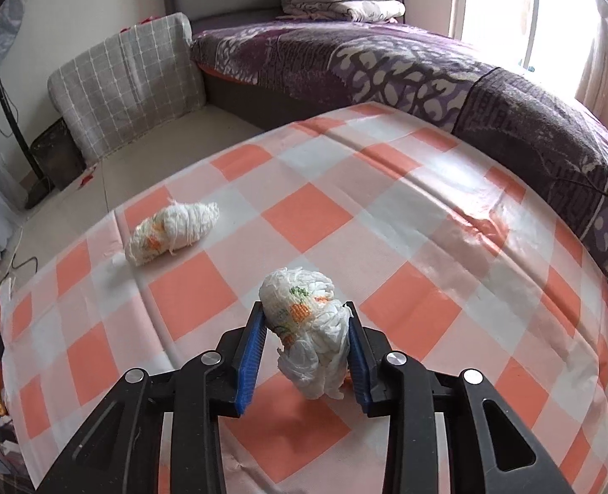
- Of the grey checked cushion at 129,80 and the purple patterned cover at 389,64, which lies nearer to the camera? Tell me briefly.
- the purple patterned cover
- When you look at this photo, can you tell me which of the two, point 444,87 or point 494,199, is positioned farther away from the camera that took it? Tell me briefly.
- Point 444,87.
- What's the z-distance of point 462,64 from the camera? Tell me briefly.
- Somewhere near 0.304 m.
- Distance from point 494,199 to the purple patterned cover at 389,64? Answer in a sentence.
- The distance is about 0.306 m.
- What is the distance between the camera and point 362,194? Tell me briefly.
- Approximately 0.223 m.
- Give an estimate of the distance between point 444,87 and point 362,194. Answer in a sentence.
- I'd say 0.273 m.
- Range to point 480,123? Answer in a sentence.
- That's 0.283 m.
- Which object has the greater depth, point 507,271 or point 471,152? Answer in a sentence.
- I'd go with point 471,152.
